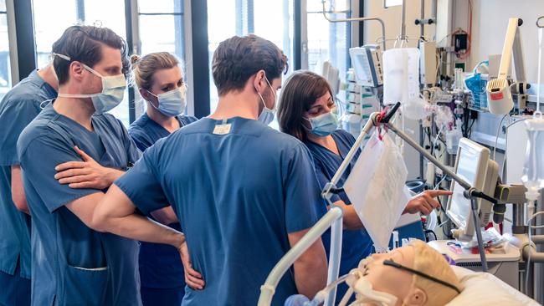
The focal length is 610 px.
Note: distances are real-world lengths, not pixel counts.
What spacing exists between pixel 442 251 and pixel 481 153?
0.47m

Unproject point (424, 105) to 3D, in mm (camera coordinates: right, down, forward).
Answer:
(902, -279, 3592)

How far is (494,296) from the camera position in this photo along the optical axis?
1.22 meters

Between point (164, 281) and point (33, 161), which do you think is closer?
point (33, 161)

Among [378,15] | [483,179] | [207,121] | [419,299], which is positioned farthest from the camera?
[378,15]

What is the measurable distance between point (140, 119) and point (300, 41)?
276 cm

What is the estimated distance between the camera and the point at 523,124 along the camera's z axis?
2.93 meters

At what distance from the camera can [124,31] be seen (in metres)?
4.56

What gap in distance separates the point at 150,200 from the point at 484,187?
0.98 meters

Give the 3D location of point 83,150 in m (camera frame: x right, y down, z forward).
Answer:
(-0.56, -0.01, 1.81)

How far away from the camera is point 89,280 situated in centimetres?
177

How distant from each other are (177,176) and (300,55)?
359 cm

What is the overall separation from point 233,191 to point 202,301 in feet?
1.00

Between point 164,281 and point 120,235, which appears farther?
point 164,281

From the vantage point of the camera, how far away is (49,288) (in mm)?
1801

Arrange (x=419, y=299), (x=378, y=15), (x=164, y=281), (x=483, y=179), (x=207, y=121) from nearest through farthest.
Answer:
(x=419, y=299), (x=207, y=121), (x=483, y=179), (x=164, y=281), (x=378, y=15)

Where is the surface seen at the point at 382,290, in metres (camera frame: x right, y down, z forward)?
(0.23, 0.28, 1.24)

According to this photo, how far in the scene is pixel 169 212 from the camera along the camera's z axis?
1.89 meters

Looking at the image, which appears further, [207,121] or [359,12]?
[359,12]

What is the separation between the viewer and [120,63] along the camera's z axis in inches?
75.2

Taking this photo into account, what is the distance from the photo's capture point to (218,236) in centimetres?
149

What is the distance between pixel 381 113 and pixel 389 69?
2.14m

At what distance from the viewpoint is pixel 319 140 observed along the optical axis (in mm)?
2152
